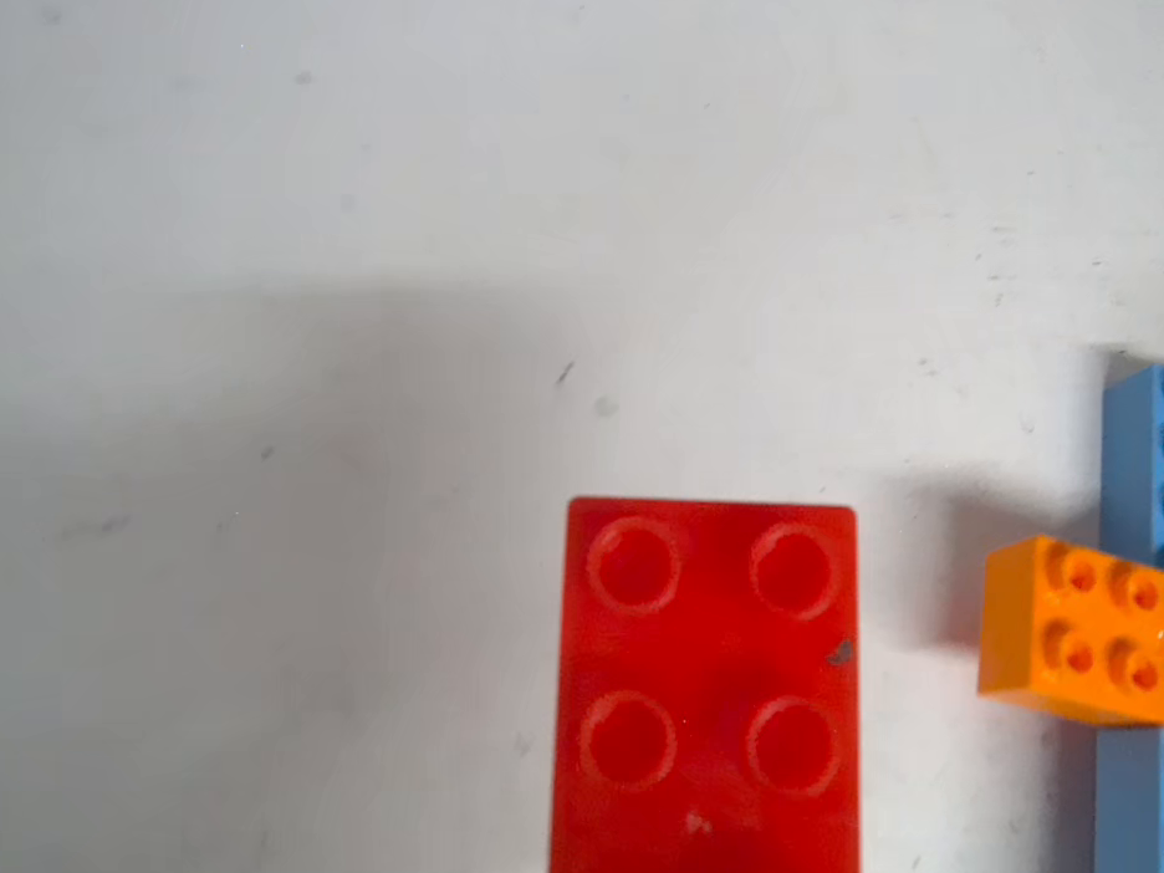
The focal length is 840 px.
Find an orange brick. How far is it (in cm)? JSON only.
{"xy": [1109, 643], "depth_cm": 17.9}
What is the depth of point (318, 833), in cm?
16.2
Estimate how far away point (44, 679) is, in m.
0.156
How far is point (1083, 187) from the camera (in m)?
0.261
